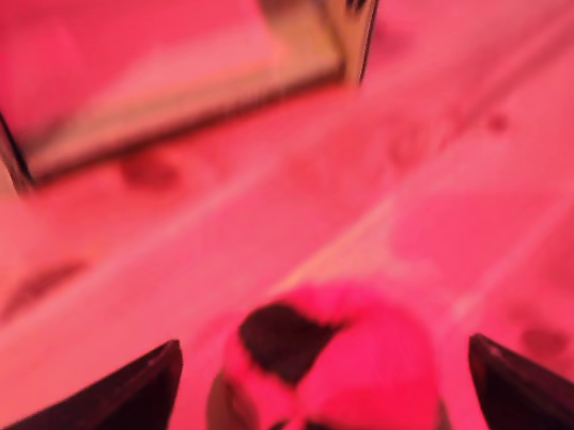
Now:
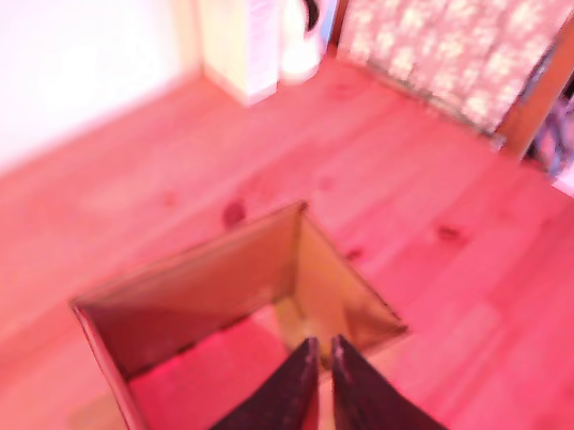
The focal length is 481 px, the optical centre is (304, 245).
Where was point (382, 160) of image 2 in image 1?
out of view
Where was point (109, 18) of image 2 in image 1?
out of view
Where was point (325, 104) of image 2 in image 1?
out of view
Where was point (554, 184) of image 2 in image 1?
out of view
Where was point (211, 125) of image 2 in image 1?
out of view
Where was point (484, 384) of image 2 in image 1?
[572, 66]
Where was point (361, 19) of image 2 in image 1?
out of view
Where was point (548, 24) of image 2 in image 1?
out of view
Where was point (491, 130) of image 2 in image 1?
out of view
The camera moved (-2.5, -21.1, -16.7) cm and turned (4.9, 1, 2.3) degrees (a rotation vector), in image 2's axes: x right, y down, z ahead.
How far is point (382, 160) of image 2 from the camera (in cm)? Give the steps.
Same point in image 1: out of view, so can't triangulate
Estimated depth ≈ 62.3 cm
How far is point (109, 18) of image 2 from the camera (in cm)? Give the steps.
Same point in image 1: out of view, so can't triangulate
Estimated depth ≈ 56.8 cm
